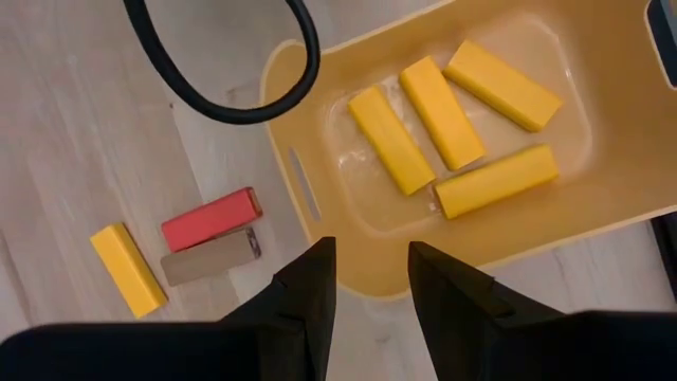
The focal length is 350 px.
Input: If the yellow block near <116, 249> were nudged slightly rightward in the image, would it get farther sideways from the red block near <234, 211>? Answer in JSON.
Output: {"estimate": "no"}
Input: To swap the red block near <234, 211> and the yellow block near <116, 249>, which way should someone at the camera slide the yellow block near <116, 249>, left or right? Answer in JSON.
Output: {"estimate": "right"}
